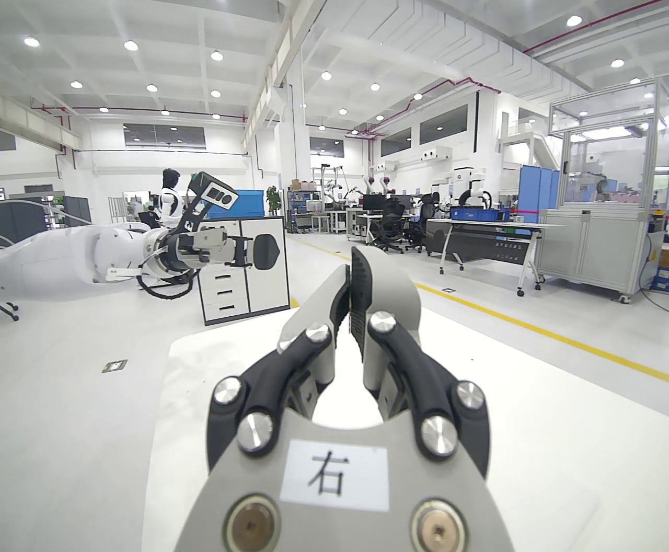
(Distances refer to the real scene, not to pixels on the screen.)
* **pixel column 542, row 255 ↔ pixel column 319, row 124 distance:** 6.02 m
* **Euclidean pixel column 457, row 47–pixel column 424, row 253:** 3.28 m
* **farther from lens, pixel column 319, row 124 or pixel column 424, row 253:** Pixel column 319, row 124
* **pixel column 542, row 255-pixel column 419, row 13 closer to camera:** Pixel column 542, row 255
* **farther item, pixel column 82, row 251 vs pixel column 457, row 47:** Pixel column 457, row 47
